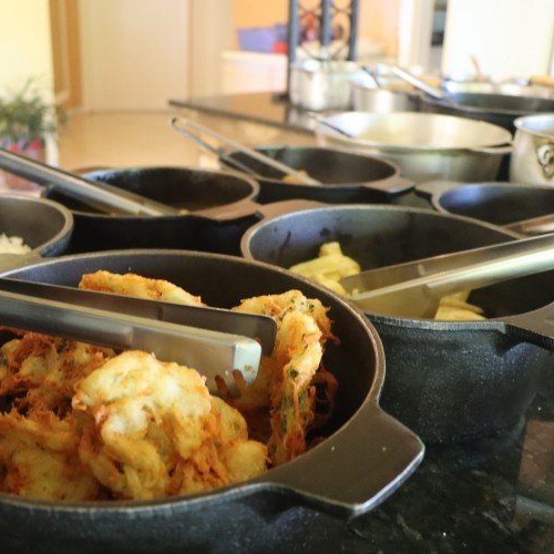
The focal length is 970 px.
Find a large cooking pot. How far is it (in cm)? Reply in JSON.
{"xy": [441, 351], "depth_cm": 70.0}
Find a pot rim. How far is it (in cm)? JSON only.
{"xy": [160, 502], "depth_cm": 48.7}
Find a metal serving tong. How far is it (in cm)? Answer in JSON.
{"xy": [75, 315], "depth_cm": 58.9}
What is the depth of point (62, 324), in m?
0.593
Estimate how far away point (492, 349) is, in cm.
70.5
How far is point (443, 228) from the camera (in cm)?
95.1
